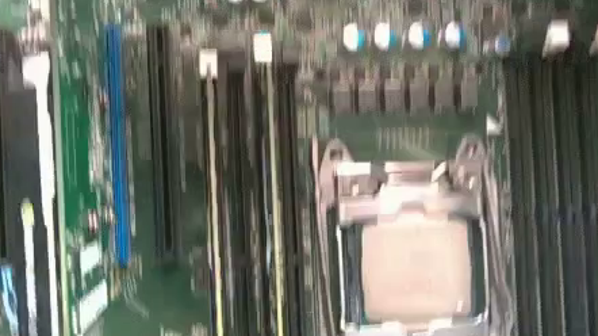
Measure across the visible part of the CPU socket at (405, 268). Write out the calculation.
True size ≈ 6.8 cm
Edge pixels: (322, 275), (491, 261)
Apparent size = √((491 - 322)² + (275 - 261)²) = 170 px
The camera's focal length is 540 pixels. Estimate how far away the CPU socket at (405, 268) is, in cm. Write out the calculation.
Depth = focal length × true size / apparent size = 540 × 6.8 / 170 = 21.6 cm
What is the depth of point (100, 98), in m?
0.186
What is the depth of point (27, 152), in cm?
14.2
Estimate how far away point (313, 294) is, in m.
0.212
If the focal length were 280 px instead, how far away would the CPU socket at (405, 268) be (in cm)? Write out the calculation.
Depth = focal length × true size / apparent size = 280 × 6.8 / 170 = 11.2 cm
